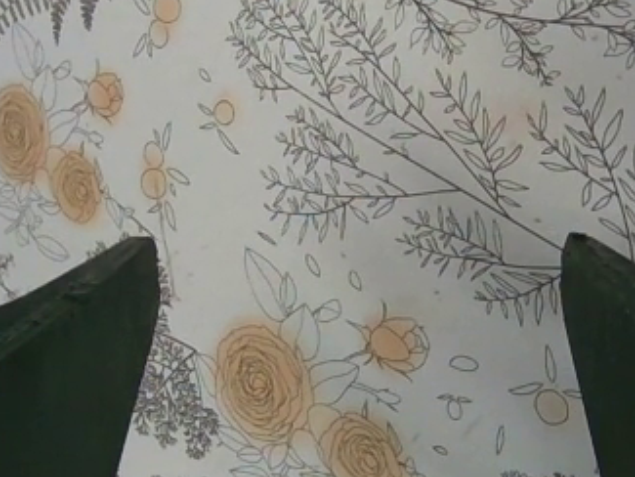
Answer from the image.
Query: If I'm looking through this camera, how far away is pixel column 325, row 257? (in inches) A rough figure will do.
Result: 9 in
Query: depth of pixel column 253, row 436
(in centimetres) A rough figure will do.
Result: 26 cm
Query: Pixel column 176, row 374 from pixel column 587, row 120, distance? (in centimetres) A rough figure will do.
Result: 17 cm
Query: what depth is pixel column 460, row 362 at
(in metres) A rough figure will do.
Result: 0.21 m
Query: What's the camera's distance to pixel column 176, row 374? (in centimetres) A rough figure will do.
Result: 28 cm
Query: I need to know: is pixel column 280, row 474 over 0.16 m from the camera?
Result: Yes
